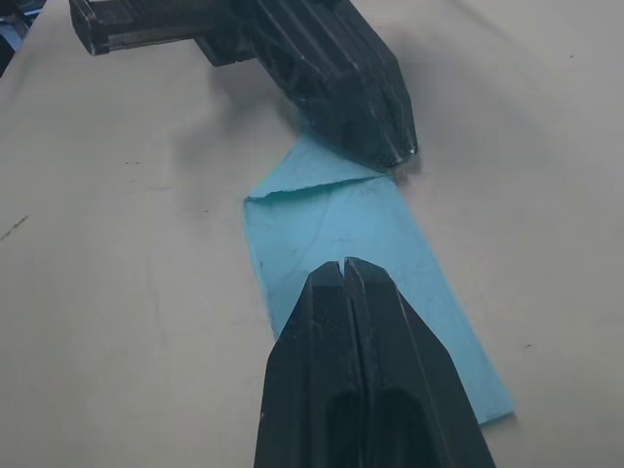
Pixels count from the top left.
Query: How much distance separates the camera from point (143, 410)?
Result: approx. 9.1cm
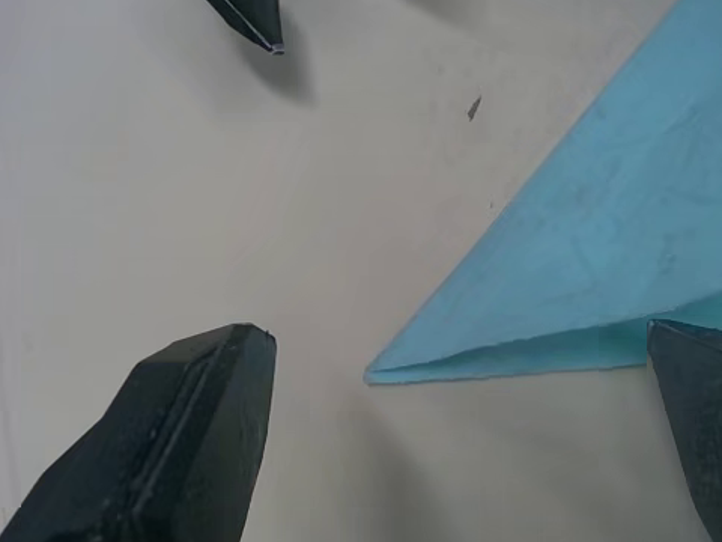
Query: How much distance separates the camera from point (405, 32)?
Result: approx. 17.5cm
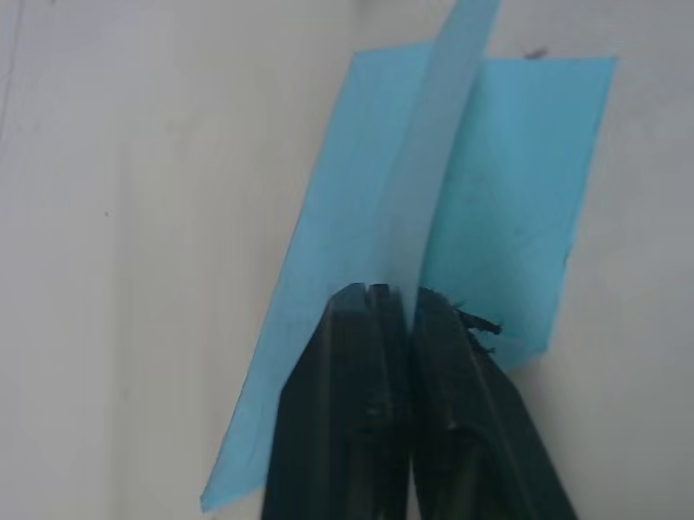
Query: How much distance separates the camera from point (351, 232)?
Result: approx. 12.5cm
